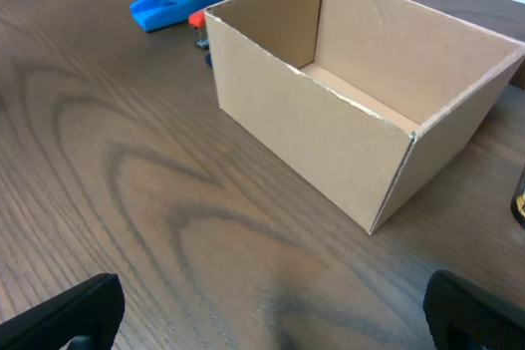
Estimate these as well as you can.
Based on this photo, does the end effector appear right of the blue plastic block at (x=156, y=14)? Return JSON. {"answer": true}
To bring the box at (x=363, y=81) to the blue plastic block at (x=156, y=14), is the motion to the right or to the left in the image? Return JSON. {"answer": "left"}
